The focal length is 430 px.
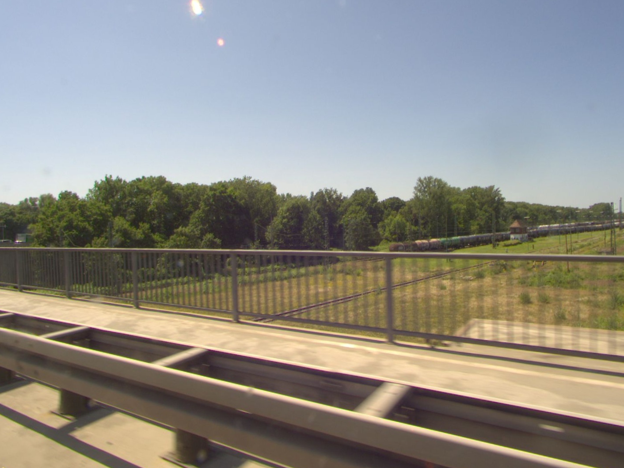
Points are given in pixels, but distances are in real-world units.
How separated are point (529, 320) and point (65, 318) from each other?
144 ft

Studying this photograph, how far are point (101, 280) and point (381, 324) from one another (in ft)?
120

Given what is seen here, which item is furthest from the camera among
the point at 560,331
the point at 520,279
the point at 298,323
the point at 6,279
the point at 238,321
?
the point at 520,279

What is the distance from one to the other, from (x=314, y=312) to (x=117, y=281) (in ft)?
139

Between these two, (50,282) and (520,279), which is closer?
(50,282)

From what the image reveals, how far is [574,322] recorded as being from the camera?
40.7 meters

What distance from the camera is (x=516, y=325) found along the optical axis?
40081 mm

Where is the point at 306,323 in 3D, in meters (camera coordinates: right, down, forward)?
(-0.57, 8.61, 43.50)

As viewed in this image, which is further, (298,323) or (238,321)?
(238,321)

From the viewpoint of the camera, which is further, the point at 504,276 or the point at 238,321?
the point at 504,276

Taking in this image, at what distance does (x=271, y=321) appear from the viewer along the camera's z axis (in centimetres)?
4539

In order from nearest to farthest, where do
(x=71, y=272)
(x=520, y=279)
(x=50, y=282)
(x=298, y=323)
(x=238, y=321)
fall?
(x=71, y=272) < (x=50, y=282) < (x=298, y=323) < (x=238, y=321) < (x=520, y=279)

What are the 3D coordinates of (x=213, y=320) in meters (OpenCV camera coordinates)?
(-10.52, 8.87, 46.49)

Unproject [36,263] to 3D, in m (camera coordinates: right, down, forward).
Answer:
(-6.09, 0.63, 9.61)

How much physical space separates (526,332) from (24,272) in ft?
125

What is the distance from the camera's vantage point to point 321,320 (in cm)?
4391

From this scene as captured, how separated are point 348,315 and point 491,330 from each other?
14.1 m

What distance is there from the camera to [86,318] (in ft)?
22.3

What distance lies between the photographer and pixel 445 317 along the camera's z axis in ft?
146

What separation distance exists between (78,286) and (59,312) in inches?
50.2

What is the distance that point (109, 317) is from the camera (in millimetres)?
6745

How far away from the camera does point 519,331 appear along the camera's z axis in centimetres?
3814

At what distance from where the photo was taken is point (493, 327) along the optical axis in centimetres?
3982
